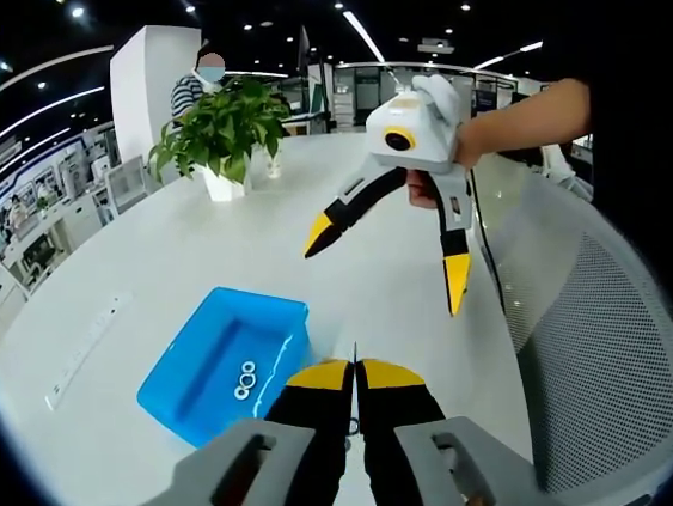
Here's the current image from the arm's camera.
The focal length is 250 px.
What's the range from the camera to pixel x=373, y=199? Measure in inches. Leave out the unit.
9.7
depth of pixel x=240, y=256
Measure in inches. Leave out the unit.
16.6
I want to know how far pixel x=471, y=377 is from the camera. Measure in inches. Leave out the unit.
8.0
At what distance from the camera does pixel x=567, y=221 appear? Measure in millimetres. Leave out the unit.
220
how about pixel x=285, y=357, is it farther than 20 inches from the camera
No
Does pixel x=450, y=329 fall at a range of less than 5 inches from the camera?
No
